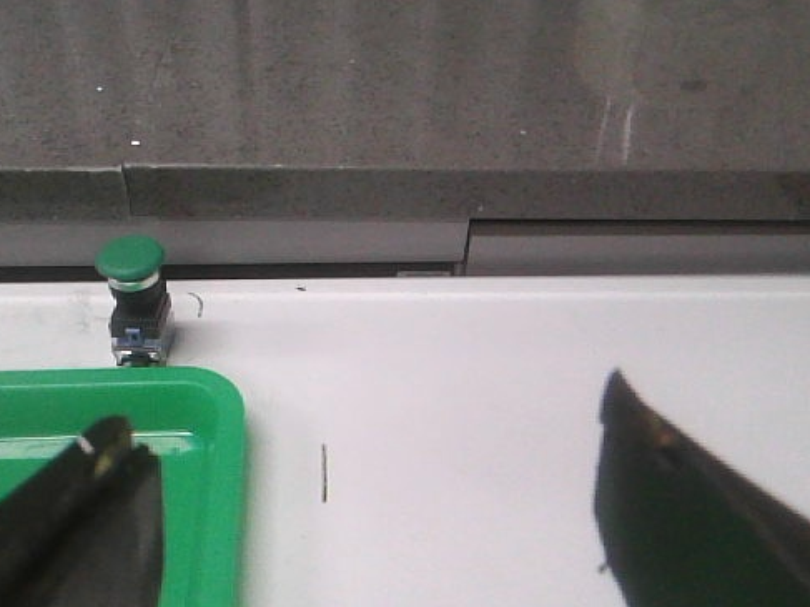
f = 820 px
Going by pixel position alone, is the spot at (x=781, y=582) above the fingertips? no
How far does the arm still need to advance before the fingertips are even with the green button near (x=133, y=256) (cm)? 34.1
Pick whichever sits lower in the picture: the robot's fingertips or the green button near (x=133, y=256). the robot's fingertips
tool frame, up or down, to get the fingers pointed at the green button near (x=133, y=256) down
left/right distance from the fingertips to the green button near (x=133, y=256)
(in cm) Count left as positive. 13.3
